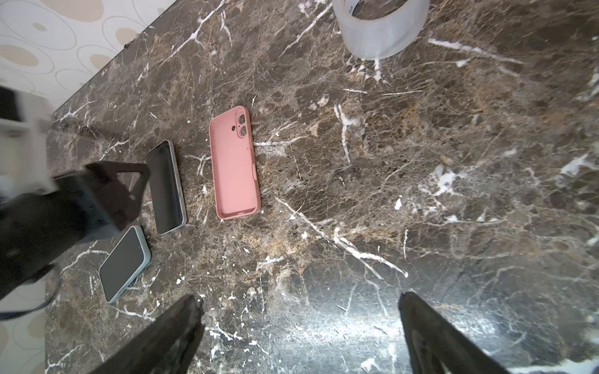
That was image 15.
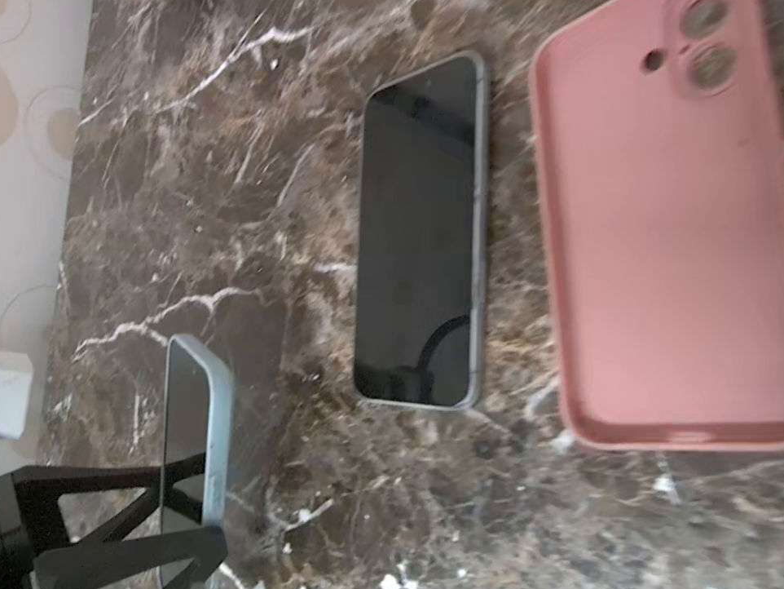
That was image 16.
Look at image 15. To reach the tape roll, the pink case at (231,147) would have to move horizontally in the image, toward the right.
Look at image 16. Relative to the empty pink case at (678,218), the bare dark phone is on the left in the image.
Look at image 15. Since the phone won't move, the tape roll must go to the left in the image to meet it.
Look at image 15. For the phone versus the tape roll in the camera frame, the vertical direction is down.
